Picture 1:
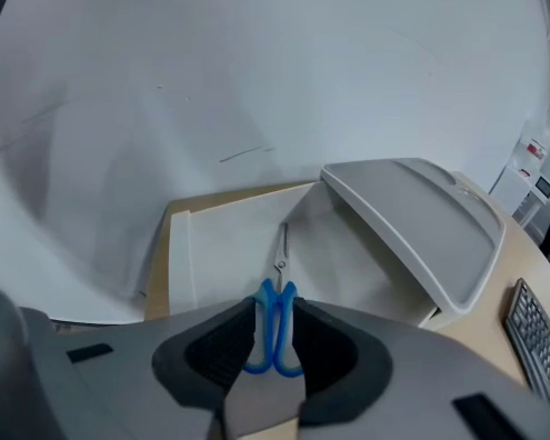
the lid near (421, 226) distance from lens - 4.6 inches
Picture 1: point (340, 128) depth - 10.6 inches
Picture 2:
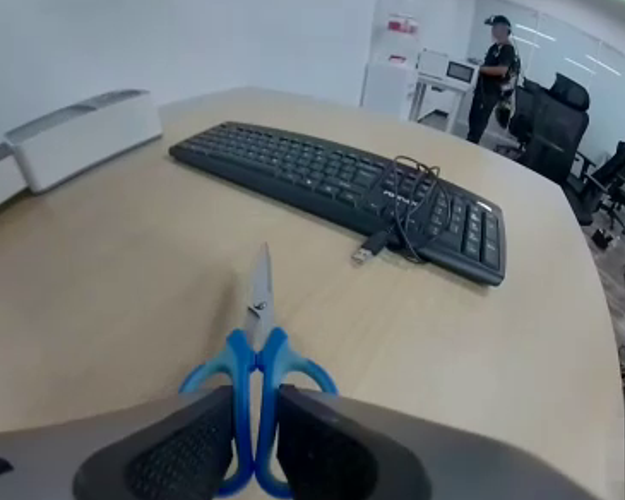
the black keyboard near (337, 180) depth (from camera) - 11.1 inches
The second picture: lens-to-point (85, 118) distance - 10.4 inches
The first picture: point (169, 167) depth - 9.6 inches
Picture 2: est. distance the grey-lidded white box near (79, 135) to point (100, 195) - 4.9 inches
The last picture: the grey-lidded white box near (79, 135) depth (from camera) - 10.5 inches
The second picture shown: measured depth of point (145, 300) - 6.4 inches
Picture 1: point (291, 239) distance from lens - 7.6 inches
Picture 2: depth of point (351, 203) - 10.0 inches
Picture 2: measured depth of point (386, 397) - 5.5 inches
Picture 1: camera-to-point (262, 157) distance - 10.9 inches
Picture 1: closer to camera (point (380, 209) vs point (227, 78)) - Point (380, 209)
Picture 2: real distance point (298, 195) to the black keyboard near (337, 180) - 2.0 inches
